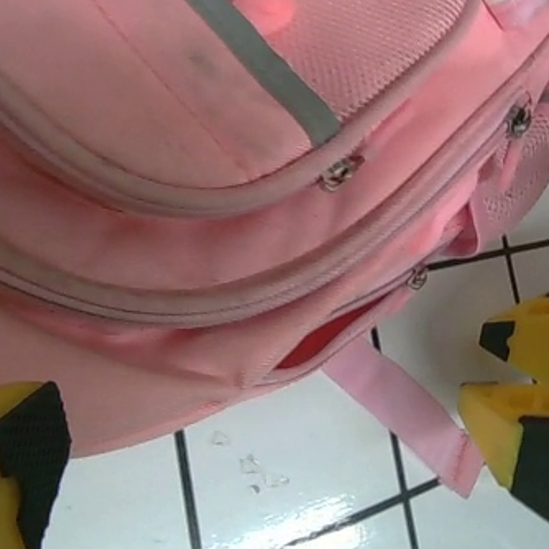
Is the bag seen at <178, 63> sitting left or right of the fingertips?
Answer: left
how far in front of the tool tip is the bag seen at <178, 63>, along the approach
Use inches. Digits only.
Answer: 3.0
